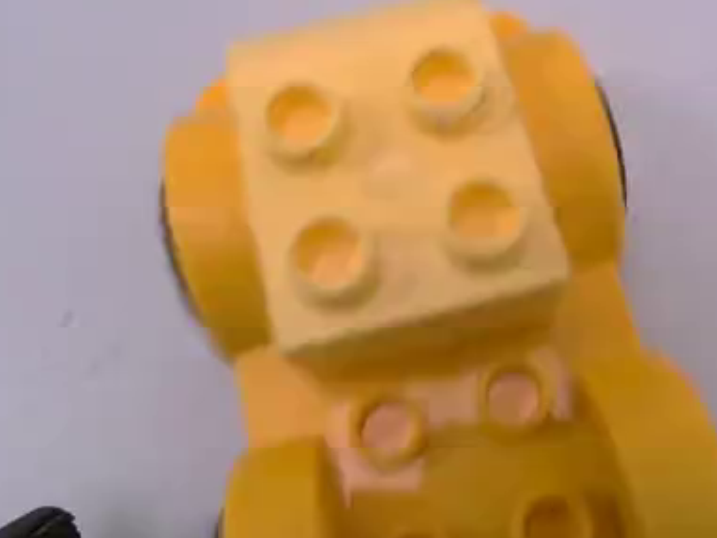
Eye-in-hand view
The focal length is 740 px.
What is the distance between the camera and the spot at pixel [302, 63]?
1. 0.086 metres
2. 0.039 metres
1. 0.086 metres
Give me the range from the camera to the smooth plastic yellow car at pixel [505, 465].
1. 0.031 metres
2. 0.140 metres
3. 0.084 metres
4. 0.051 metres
3. 0.084 metres
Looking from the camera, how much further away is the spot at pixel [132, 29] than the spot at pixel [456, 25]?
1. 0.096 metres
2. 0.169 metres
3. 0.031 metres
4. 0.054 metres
4. 0.054 metres
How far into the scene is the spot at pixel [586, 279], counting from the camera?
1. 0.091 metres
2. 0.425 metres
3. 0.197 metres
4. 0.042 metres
1. 0.091 metres
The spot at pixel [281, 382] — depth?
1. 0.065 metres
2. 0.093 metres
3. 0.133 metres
2. 0.093 metres
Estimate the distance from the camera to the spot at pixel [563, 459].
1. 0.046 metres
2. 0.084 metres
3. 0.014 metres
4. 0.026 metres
2. 0.084 metres
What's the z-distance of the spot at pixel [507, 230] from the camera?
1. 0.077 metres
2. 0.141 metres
1. 0.077 metres
